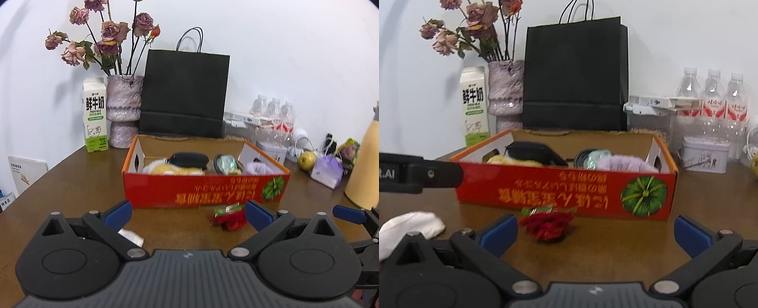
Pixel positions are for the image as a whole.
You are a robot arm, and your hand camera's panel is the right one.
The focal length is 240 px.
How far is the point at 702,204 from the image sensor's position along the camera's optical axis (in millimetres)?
323

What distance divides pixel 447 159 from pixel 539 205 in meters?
0.393

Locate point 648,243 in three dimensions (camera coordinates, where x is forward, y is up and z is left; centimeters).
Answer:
(25.4, -10.4, -9.1)

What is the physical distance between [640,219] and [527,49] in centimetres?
48.7

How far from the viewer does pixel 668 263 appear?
0.218m

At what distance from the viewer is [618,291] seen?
0.053 meters

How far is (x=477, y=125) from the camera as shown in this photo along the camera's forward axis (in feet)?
2.088

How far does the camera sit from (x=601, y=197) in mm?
301

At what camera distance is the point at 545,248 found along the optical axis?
0.255 m

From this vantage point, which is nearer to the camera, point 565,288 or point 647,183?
point 565,288

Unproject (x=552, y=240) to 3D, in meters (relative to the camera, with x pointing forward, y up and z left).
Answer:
(0.271, -0.101, 0.020)

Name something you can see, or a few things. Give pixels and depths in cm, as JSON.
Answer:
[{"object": "red crumpled wrapper", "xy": [548, 222], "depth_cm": 25.2}, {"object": "tin", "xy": [704, 154], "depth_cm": 44.3}]

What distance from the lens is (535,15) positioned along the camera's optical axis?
0.641 meters

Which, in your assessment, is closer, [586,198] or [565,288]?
[565,288]

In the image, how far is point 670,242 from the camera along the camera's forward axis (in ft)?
0.820

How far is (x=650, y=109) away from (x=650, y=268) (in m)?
0.354

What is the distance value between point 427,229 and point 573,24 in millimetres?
508

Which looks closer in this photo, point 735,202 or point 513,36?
point 735,202
